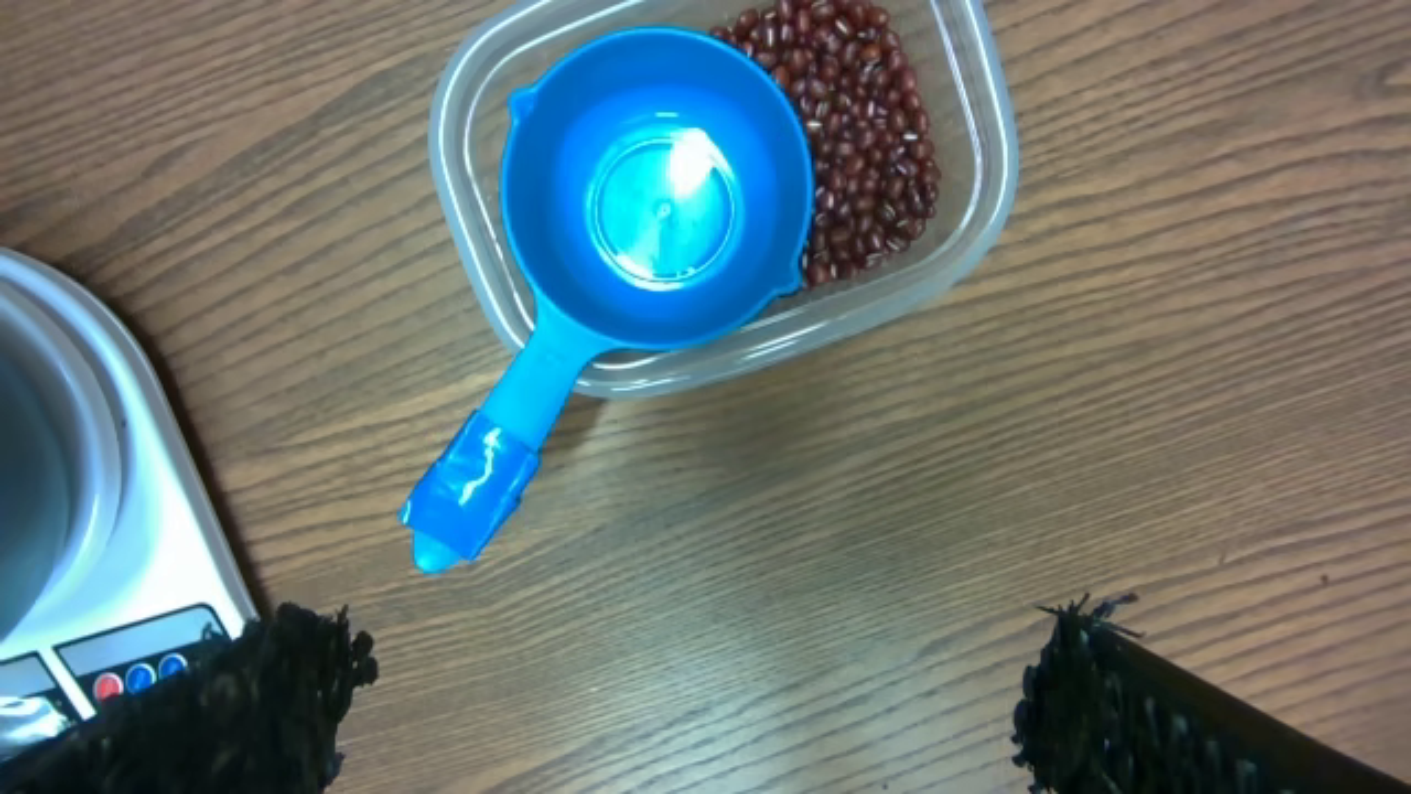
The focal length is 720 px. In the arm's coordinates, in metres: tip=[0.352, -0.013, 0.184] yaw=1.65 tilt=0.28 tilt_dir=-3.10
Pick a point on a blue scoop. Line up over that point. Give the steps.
Blue scoop: at (653, 168)
Spot straight below the gripper: (695, 408)
Gap right in the picture ≈ -0.013 m
Gap up in the picture ≈ 0.084 m
Picture right, in the arm's axes = (cos(yaw), sin(yaw)) = (cos(1.65), sin(1.65)) = (-0.079, 0.997)
Picture up, in the arm's axes = (-sin(yaw), cos(yaw)) = (-0.997, -0.079)
Move = gap right * picture right + gap up * picture up = -0.013 * (-0.079, 0.997) + 0.084 * (-0.997, -0.079) = (-0.083, -0.020) m
New position = tip + move = (0.352, -0.013) + (-0.083, -0.020) = (0.269, -0.033) m
Distance to move = sqrt((-0.083)^2 + (-0.020)^2) = 0.085 m
Lined up to begin with (within 0.02 m)? 0.085 >= 0.02, so no
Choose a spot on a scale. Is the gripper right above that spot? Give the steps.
Scale: at (111, 629)
Spot straight below the gripper: (695, 408)
Gap right in the picture ≈ -0.229 m
Gap up in the picture ≈ -0.087 m
Picture right, in the arm's axes = (cos(yaw), sin(yaw)) = (cos(1.65), sin(1.65)) = (-0.079, 0.997)
Picture up, in the arm's axes = (-sin(yaw), cos(yaw)) = (-0.997, -0.079)
Move = gap right * picture right + gap up * picture up = -0.229 * (-0.079, 0.997) + (-0.087) * (-0.997, -0.079) = (0.105, -0.221) m
New position = tip + move = (0.352, -0.013) + (0.105, -0.221) = (0.457, -0.234) m
Distance to move = sqrt(0.105^2 + (-0.221)^2) = 0.245 m
Lined up (within 0.02 m)? 0.245 >= 0.02, so no
